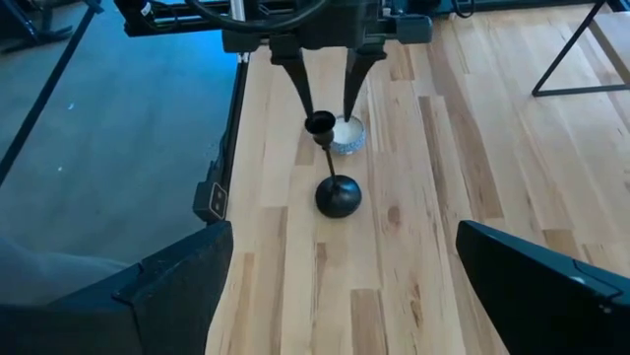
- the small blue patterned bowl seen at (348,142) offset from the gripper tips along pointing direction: 393 millimeters
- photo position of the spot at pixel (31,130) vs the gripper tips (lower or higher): higher
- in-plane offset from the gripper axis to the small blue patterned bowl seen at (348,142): 31 millimeters right and 67 millimeters down
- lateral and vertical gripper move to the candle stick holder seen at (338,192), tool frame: 12 millimeters right and 126 millimeters down
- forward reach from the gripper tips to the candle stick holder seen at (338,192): 333 millimeters
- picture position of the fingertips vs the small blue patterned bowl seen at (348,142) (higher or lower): lower
